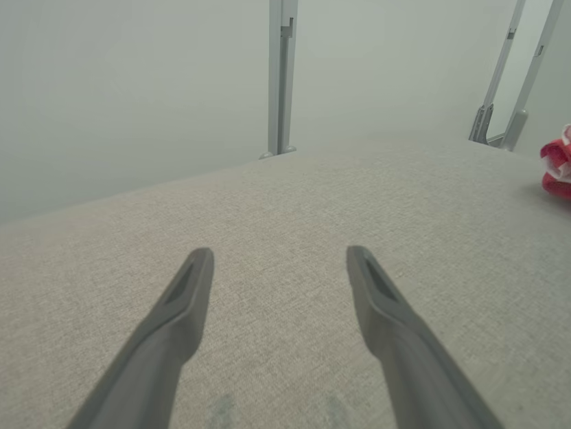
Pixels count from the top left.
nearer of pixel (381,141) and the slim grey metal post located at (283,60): pixel (381,141)
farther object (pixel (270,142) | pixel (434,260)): pixel (270,142)
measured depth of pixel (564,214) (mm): 321
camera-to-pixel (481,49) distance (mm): 1128
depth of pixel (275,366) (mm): 157
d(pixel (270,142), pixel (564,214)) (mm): 572
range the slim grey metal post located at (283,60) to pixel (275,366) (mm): 671
